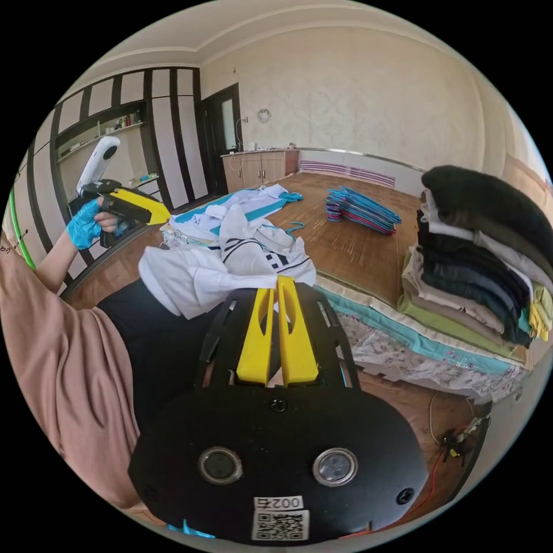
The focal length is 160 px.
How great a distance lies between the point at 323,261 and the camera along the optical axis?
61.6cm

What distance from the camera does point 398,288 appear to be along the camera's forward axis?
509 millimetres

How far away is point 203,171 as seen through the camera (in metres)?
3.445

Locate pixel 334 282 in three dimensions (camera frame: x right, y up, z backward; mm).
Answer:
(193, -13, -534)

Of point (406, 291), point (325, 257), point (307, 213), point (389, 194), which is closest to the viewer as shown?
point (406, 291)

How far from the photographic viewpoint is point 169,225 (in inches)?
39.36

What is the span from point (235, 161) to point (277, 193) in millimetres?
2125

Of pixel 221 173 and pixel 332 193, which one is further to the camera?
pixel 221 173

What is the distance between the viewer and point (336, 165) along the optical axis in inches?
86.55

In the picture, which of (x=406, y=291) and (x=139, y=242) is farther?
(x=139, y=242)

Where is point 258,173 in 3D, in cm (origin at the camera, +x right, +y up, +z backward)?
(-35.6, 189.4, -253.0)

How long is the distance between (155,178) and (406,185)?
4855 millimetres

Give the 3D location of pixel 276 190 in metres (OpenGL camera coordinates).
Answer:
(-0.012, 0.767, -1.294)

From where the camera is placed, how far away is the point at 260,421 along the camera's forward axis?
3.9cm

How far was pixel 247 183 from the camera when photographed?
2.777 metres

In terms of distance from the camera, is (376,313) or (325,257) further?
(325,257)

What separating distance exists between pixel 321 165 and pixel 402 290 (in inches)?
107.09

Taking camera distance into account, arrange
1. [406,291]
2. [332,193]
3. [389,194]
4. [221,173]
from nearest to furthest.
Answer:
1. [406,291]
2. [332,193]
3. [389,194]
4. [221,173]

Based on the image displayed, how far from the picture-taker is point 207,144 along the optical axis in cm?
299.9

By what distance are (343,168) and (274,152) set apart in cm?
115.2

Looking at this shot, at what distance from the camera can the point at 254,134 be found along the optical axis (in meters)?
2.504

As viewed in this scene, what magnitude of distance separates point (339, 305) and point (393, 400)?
920mm

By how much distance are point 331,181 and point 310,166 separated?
788mm
